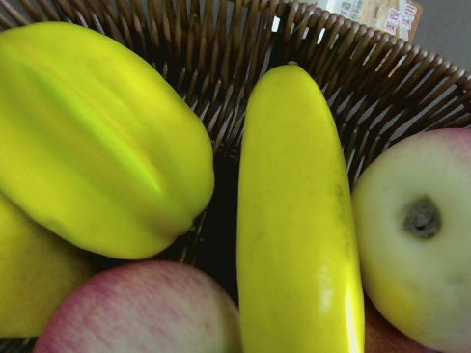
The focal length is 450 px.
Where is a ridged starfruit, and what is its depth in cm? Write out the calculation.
Position in the image: (77, 129)
Opposite edges: (22, 208), (150, 65)
Size in the image = sqrt((150 - 22)^2 + (208 - 65)^2) = 192 px
Physical size: about 6.5 cm
Depth = focal length * physical size / size in the image = 450 * 6.5 / 192 = 15.2 cm
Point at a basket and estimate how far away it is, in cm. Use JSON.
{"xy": [196, 20], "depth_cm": 19.0}
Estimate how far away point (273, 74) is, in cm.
16.7
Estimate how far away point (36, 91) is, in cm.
14.2
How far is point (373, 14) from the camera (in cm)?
21.6
